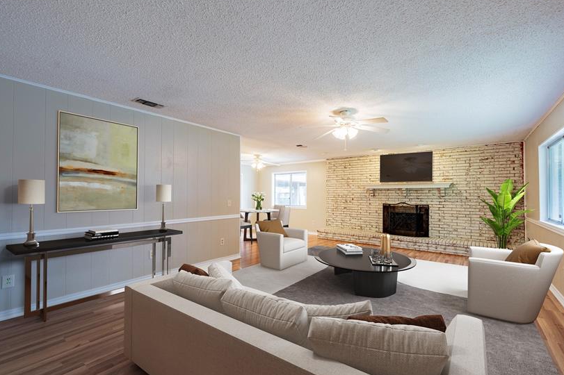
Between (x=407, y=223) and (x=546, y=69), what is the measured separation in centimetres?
506

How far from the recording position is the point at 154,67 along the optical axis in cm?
272

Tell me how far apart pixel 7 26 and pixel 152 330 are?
7.81ft

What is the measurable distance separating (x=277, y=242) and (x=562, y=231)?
3.76 meters

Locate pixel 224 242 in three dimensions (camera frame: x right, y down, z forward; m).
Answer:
(-1.07, 1.05, 5.37)

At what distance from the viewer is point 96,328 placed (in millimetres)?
2746

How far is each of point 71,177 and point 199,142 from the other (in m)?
1.90

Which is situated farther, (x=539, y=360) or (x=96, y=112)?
(x=96, y=112)

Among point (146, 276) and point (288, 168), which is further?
point (288, 168)

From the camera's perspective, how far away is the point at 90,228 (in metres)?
3.69

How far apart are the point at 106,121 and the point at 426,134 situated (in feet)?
16.9

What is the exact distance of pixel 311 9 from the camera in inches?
70.9

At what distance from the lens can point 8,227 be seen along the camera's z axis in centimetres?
308

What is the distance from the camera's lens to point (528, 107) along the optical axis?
140 inches

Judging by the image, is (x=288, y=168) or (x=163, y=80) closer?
(x=163, y=80)

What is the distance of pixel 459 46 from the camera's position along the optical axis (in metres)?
2.16

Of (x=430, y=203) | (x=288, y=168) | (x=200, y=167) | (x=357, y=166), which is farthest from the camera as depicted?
(x=288, y=168)

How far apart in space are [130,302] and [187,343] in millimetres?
726

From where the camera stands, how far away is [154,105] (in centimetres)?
390

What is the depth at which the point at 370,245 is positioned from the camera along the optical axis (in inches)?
283

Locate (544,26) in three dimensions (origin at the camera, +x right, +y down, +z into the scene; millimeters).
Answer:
(1803, -1099, 1866)

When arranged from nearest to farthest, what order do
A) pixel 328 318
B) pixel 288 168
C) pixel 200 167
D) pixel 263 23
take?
pixel 328 318
pixel 263 23
pixel 200 167
pixel 288 168

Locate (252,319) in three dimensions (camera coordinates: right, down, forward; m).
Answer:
(-0.16, 0.72, 1.52)
